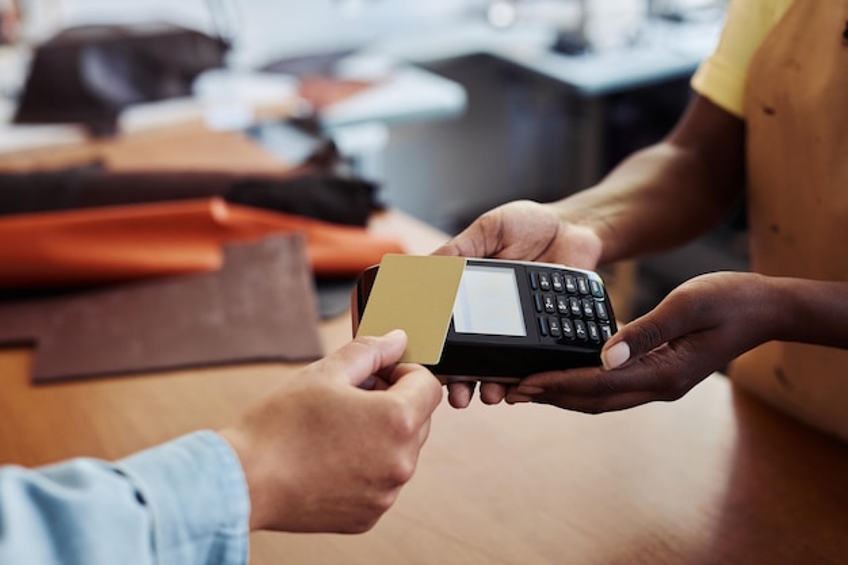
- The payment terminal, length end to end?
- 173 mm.
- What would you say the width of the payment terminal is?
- 78 mm.
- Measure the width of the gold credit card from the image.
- 69 mm.
